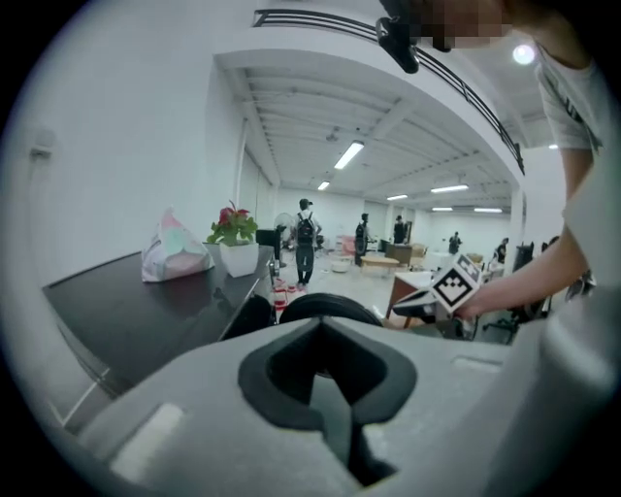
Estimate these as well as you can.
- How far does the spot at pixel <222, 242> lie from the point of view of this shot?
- 267 millimeters
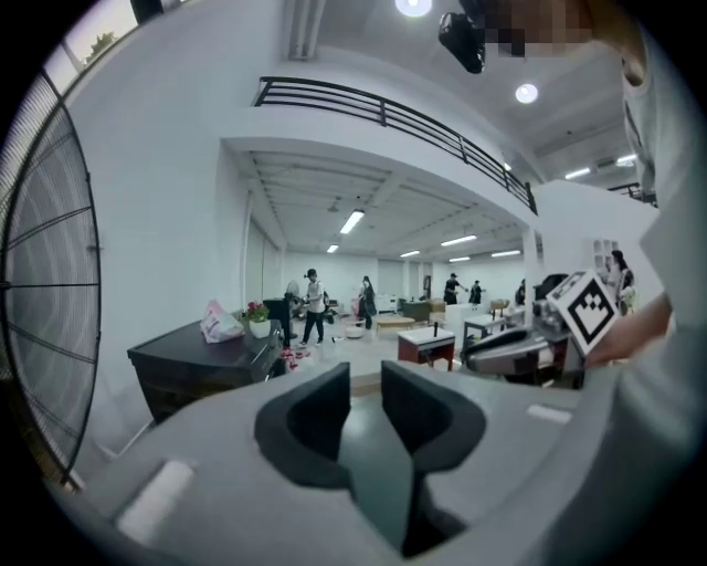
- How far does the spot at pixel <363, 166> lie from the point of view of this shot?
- 1950 millimeters
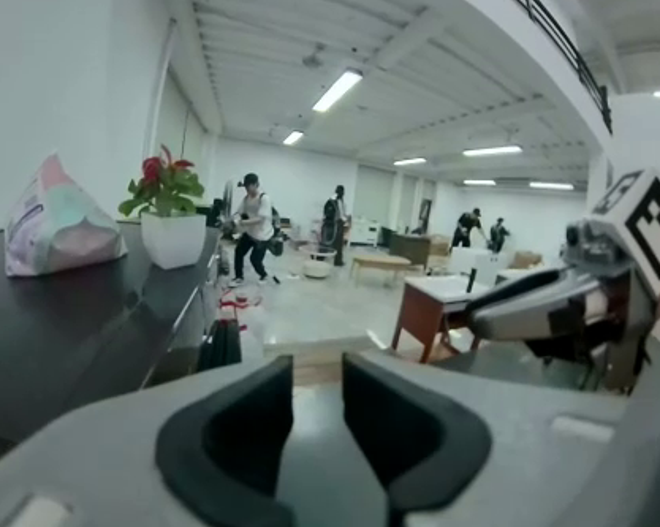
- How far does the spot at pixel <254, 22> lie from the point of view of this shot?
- 1498 millimeters
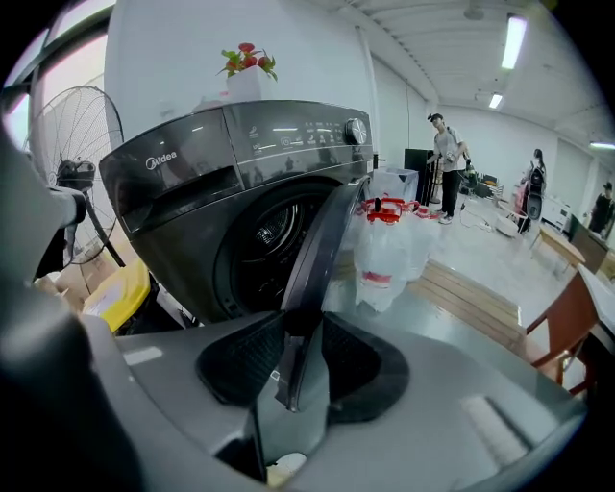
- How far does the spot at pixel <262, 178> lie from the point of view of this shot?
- 216 millimeters
